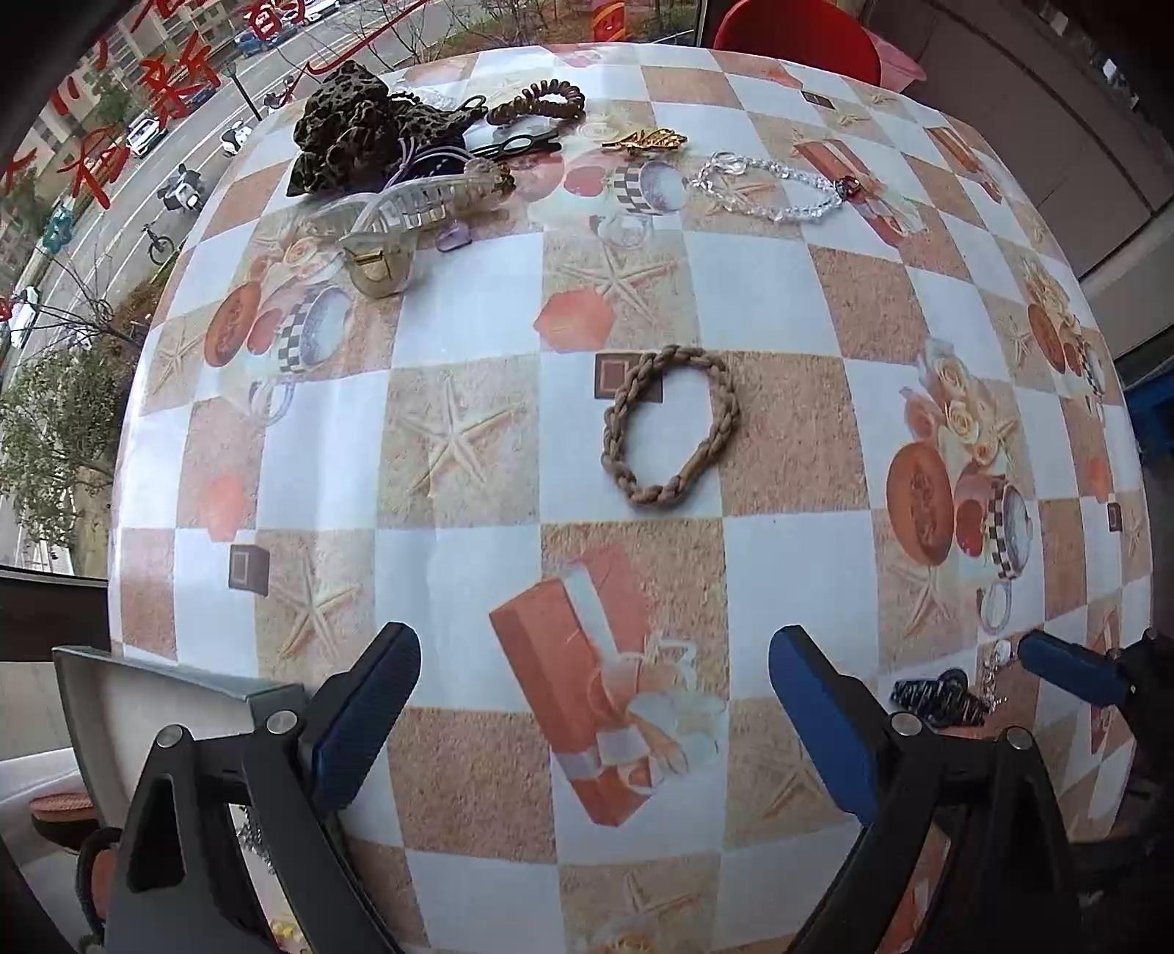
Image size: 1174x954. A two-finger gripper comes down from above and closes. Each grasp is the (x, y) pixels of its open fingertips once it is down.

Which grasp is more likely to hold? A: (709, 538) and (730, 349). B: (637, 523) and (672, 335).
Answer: B

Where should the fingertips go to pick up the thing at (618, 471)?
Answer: [[621, 519], [705, 340]]

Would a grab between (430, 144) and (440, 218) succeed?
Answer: No

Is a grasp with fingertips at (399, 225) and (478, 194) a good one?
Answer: No

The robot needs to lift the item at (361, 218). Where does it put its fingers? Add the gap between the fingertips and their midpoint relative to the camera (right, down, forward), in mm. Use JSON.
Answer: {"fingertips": [[339, 274], [441, 227]], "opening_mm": 54, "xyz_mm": [-95, -117, 173]}

